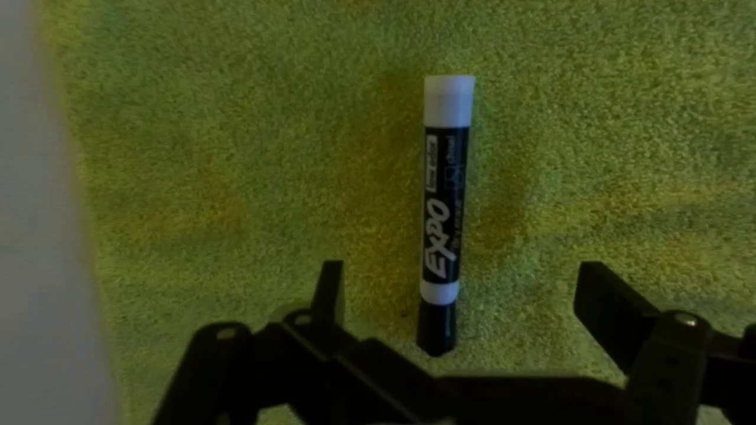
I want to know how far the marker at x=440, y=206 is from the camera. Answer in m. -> The marker at x=440, y=206 sits about 0.171 m away.
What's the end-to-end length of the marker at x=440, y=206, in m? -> Best guess, 0.122 m.
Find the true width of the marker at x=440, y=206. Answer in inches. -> Best guess: 0.6 in.
